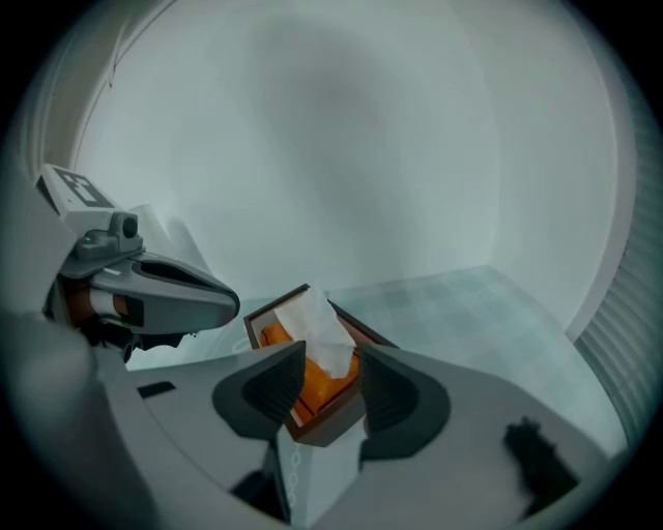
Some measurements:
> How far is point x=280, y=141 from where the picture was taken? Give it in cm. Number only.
26
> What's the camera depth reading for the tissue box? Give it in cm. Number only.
12
